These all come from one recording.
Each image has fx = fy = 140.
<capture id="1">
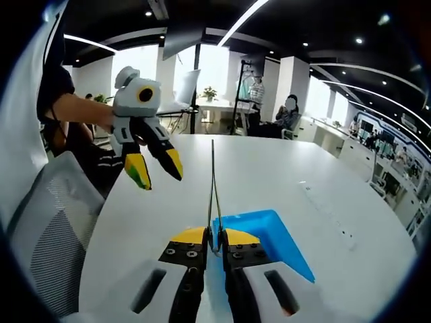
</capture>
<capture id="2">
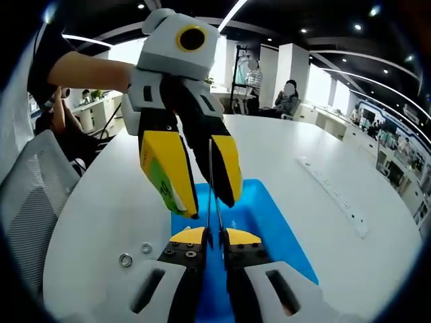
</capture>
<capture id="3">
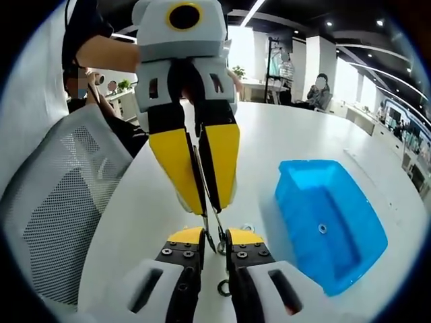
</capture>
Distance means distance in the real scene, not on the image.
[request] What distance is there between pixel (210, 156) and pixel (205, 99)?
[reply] Best guess: 40 mm.
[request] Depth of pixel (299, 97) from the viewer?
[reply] 3323 mm or so.
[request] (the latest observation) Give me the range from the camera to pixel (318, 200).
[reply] Maybe 173 mm.
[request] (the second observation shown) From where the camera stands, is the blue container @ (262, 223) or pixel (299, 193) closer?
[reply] The blue container @ (262, 223) is nearer the lens.
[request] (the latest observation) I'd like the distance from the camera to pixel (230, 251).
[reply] Around 76 mm.
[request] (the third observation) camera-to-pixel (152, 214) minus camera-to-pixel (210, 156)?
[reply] It's 80 mm farther away.
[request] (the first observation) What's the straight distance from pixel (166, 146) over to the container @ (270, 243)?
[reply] Straight line: 252 mm.
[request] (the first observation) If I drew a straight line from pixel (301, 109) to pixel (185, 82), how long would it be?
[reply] Estimated: 4034 mm.
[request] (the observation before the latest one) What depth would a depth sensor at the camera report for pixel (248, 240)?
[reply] Approximately 86 mm.
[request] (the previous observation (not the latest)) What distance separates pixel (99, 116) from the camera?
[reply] Somewhere near 2222 mm.
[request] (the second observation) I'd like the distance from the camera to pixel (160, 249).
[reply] Maybe 145 mm.
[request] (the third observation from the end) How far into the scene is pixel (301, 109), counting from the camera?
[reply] 3502 mm or so.
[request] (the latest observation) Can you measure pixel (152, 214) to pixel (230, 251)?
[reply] approx 129 mm
